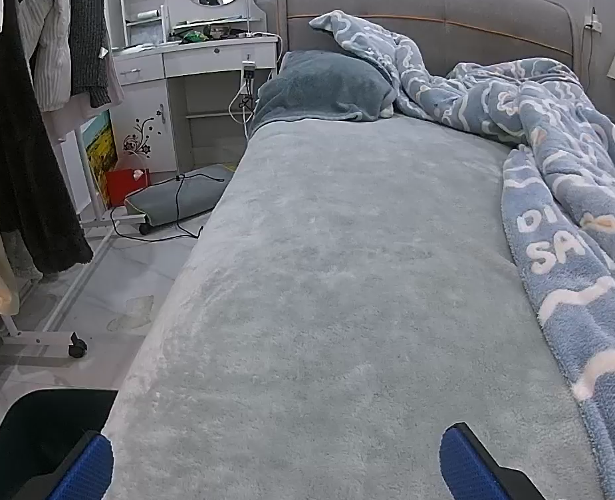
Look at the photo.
Query: How far does pixel column 131, row 320 sit from pixel column 200, row 211?
A) 0.33 m B) 1.20 m C) 0.18 m D) 0.63 m
Result: D)
Query: Which object lies further away from the lens, pixel column 587, row 476 or pixel column 131, row 320?
A) pixel column 587, row 476 B) pixel column 131, row 320
Result: B)
Query: From the viewpoint of this shot, is pixel column 126, row 241 under 0.82 m away?
A) Yes B) No
Result: B)
Query: Distance of pixel column 257, row 52 from the lens?
A) 1.57 m B) 0.94 m C) 0.56 m D) 0.33 m
Result: A)
Query: Pixel column 200, row 211 nearer to the lens than pixel column 445, row 495?
A) Yes B) No
Result: B)
Query: If I'm looking through this camera, how far away is pixel column 381, row 20?
A) 1.61 m B) 0.88 m
Result: A)
